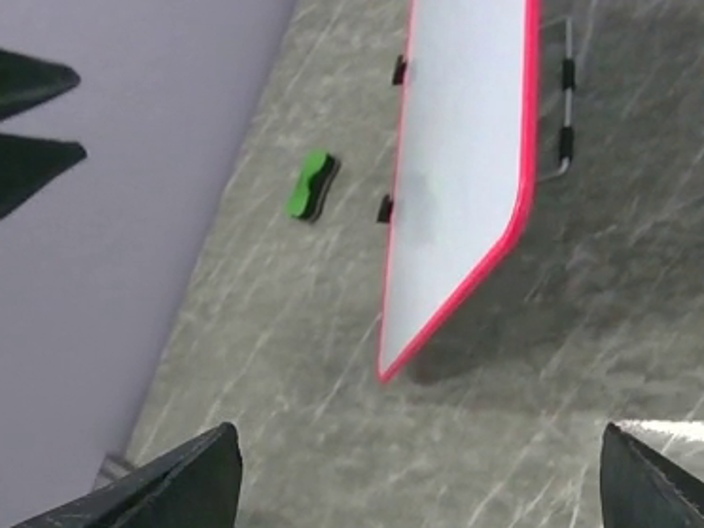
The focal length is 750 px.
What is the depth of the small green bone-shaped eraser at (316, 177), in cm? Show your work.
Real size ≈ 7.1 cm
Edge pixels: (300, 218), (326, 153)
Size in the image = √((326 - 300)² + (218 - 153)²) = 70 px
Distance from the camera = focal length · real size / size in the image = 750 · 7.1 / 70 = 76.1 cm
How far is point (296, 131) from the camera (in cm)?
83.5
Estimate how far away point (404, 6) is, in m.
0.775
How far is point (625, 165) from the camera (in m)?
0.535
